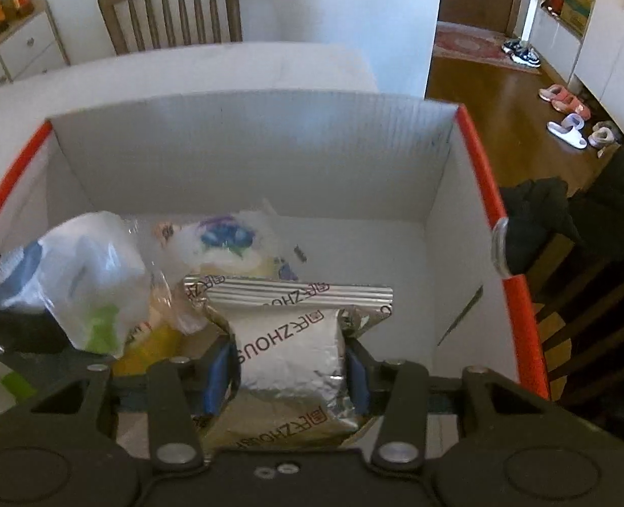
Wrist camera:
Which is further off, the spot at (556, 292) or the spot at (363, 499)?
the spot at (556, 292)
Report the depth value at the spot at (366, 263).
roughly 24.7 centimetres
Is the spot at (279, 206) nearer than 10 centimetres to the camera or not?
no
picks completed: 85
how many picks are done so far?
85 picks are done.
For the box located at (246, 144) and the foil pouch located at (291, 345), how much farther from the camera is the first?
roughly 10.5 centimetres
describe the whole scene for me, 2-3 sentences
An open cardboard box with a white interior and red edges sits in front of the gripper, which has a shiny foil packet between its fingers. Several plastic-wrapped items are bunched on the left side of the box. Behind it are a white table, wooden chairs, and a wooden floor with slippers and shoes near a doorway.
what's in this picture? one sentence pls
A gripper is holding a silver foil packet over an open white cardboard box with red edges that has other plastic-wrapped items in it.
